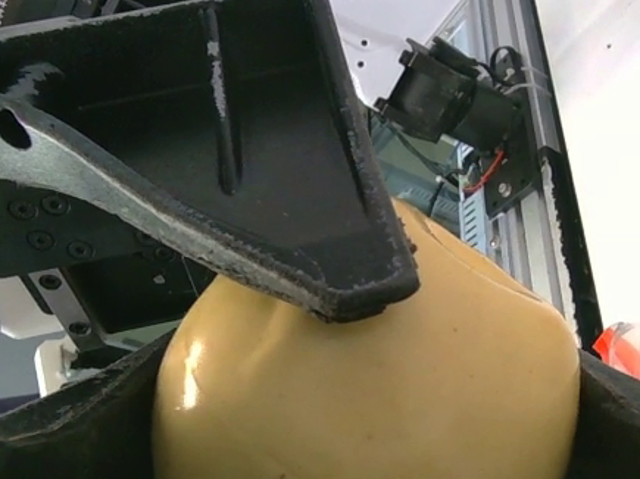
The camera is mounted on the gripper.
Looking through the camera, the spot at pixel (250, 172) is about 9.9cm away.
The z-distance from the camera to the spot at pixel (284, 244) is 8.4cm.
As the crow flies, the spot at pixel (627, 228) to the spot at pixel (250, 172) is 40.1cm.
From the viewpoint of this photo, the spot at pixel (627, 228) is 41.8cm away.
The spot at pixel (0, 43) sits 12.0cm from the camera.
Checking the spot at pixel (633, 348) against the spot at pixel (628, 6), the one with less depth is the spot at pixel (633, 348).
